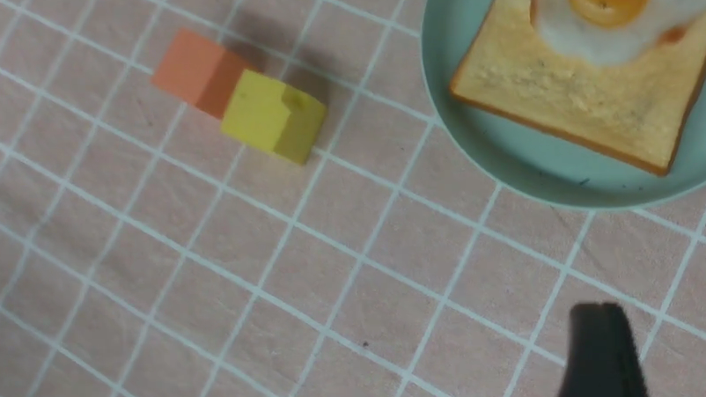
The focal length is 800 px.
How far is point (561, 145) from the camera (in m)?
0.394
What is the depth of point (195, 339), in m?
0.423
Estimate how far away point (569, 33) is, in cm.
38.3
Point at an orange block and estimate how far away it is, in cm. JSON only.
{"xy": [199, 70], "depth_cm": 42.0}
